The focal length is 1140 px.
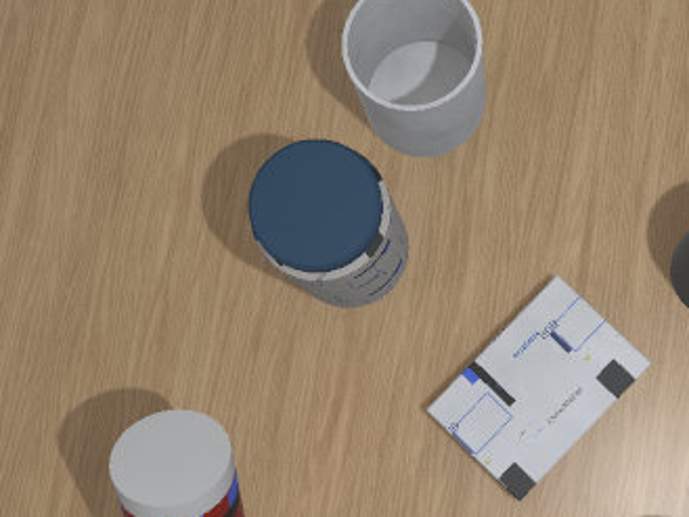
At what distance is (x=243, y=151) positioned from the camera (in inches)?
30.61

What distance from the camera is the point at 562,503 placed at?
2.324ft

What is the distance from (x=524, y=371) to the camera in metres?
0.704

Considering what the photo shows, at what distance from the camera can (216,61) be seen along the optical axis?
0.791 meters

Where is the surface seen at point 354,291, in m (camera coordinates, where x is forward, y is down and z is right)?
(0.684, 0.020, 0.007)

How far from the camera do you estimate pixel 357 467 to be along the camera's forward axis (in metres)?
0.731

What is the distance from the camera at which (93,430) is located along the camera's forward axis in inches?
29.92

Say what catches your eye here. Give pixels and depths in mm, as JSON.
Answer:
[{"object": "mug", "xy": [415, 61], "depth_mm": 767}]

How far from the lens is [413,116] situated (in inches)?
26.28

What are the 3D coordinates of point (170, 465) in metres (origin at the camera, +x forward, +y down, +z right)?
(0.573, 0.103, -0.086)

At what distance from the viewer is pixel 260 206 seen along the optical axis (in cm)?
61.8
